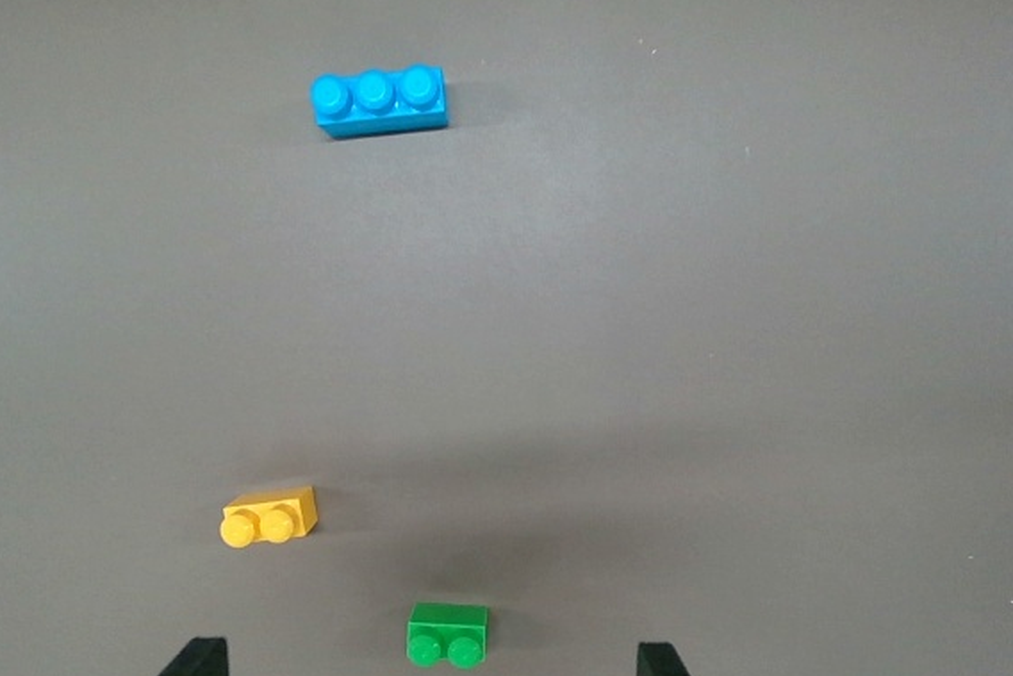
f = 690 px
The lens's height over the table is 55.1 centimeters.
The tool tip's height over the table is 39.8 centimeters.
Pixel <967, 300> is 0.0 centimeters above the table.
